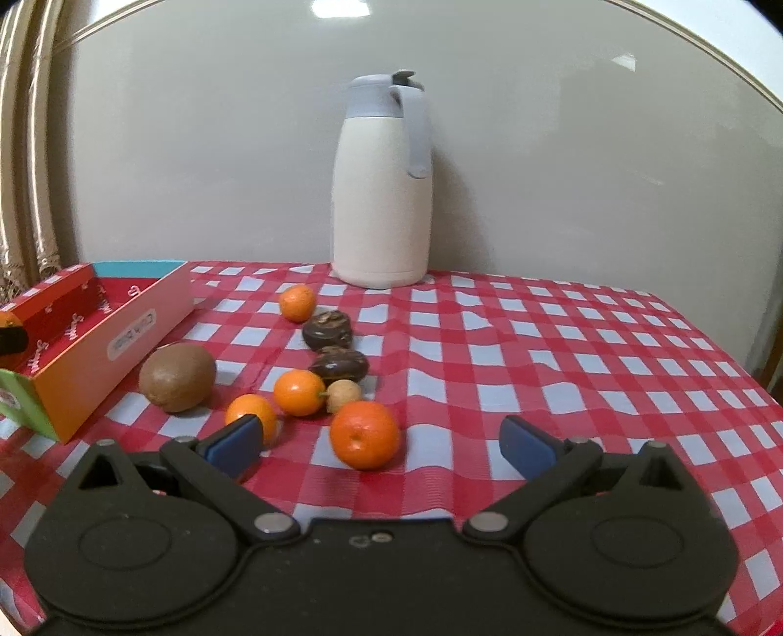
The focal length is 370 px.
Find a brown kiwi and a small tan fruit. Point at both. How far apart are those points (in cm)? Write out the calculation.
Brown kiwi: pixel (177, 376), depth ~ 21.1 cm
Small tan fruit: pixel (343, 392), depth ~ 22.8 cm
Gap across the image ~ 11.0 cm
Depth gap = 22.8 - 21.1 = 1.7 cm
Distance = sqrt(gap across the image**2 + depth gap**2) = sqrt(11.0**2 + 1.7**2) = 11.1 cm
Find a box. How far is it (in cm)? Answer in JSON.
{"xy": [72, 310], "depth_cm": 32.0}
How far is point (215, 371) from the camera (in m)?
0.242
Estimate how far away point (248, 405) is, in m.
0.198
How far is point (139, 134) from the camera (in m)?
0.483
